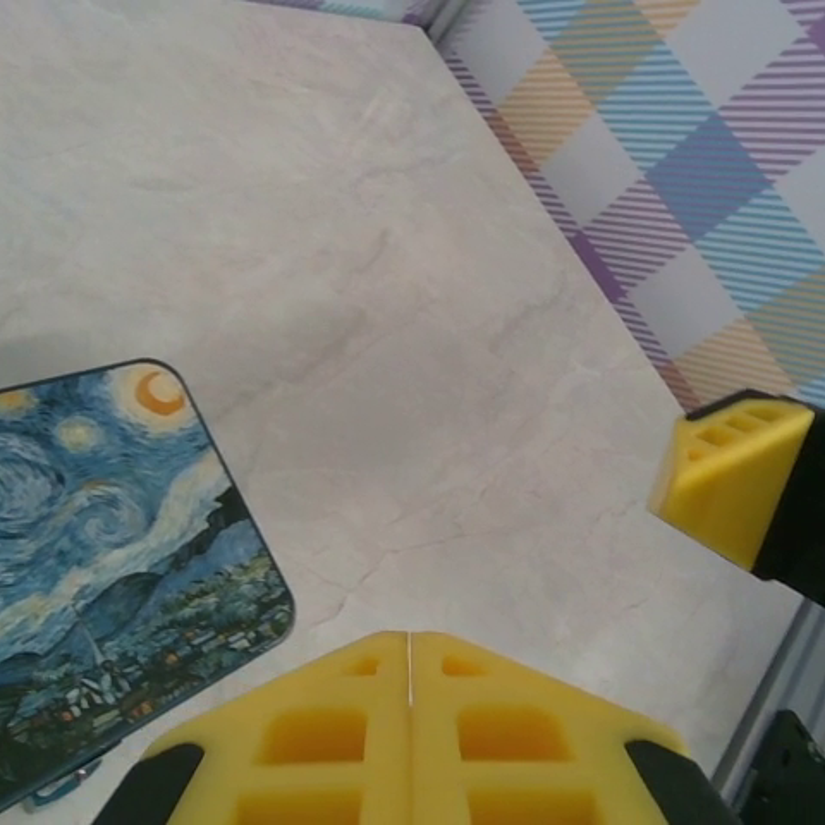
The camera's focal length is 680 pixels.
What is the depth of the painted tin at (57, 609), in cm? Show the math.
Real span ≈ 13.1 cm
Opposite edges: (10, 388), (91, 763)
Span in pixels = √((91 − 10)² + (763 − 388)²) = 384 px
Depth = focal length × real span / span in pixels = 680 × 13.1 / 384 = 23.2 cm
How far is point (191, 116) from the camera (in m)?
0.473
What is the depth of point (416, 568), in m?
0.401
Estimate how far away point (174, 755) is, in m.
0.061
